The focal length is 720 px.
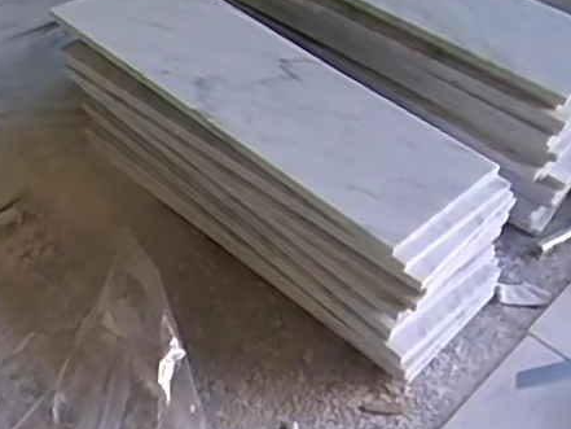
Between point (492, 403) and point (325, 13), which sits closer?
point (492, 403)

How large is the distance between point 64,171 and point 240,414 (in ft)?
1.240

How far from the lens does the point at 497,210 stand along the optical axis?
0.638m

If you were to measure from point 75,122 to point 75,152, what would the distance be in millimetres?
53

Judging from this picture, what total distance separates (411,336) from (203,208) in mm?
248

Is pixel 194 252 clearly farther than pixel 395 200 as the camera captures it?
Yes

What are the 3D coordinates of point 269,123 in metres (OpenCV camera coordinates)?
(-0.014, -0.080, 0.639)

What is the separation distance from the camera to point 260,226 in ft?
2.195

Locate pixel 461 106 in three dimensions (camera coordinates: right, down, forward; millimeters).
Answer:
(178, -109, 735)

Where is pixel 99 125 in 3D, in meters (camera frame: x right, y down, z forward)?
(-0.211, -0.101, 0.814)

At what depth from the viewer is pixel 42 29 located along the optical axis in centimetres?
89.9

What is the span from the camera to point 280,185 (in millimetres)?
619

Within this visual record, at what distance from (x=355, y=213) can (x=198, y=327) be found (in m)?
0.206

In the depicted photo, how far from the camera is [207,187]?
0.704 meters

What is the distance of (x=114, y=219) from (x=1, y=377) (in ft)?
0.710

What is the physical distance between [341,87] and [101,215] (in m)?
0.297

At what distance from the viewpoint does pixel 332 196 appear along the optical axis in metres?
0.586

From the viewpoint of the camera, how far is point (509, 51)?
2.590ft

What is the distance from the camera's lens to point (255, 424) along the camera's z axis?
619 mm

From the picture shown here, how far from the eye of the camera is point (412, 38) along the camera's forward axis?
739 mm

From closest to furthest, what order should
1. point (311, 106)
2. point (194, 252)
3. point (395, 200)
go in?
point (395, 200) < point (311, 106) < point (194, 252)

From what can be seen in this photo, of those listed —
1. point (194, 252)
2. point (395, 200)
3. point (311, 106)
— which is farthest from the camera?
point (194, 252)
